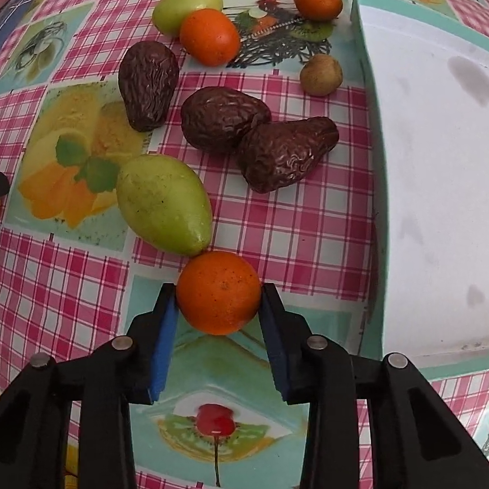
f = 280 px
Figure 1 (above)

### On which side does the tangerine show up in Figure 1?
right

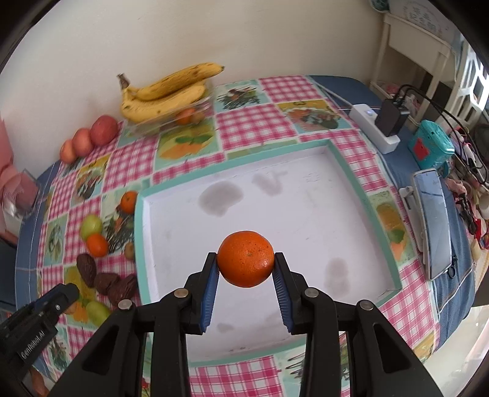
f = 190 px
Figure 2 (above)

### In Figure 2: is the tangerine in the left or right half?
left

